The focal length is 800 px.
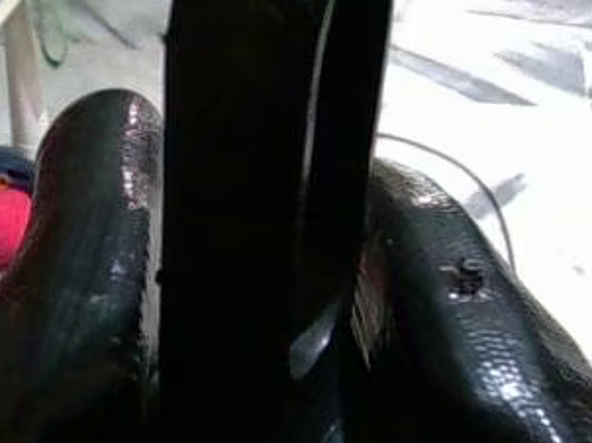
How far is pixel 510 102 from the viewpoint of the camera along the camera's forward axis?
148.5 cm

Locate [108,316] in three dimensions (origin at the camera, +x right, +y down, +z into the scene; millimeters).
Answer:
(-14, 7, 60)

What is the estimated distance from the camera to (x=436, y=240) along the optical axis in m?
0.069

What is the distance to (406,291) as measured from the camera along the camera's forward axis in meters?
0.066

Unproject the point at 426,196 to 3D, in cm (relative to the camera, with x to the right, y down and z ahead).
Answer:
(1.1, -0.2, 7.3)

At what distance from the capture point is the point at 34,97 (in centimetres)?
118.0

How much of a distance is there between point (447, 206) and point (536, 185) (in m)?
1.298

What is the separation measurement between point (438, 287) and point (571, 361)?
11mm

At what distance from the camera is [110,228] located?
0.066m

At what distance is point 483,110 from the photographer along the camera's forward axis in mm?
1466

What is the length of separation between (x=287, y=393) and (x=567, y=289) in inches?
45.49

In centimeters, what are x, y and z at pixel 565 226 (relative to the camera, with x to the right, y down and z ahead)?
(39.1, 0.3, 125.4)

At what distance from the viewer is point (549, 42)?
5.419ft

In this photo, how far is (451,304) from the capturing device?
65 millimetres

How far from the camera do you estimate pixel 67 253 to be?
63 millimetres

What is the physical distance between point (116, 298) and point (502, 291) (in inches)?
1.19
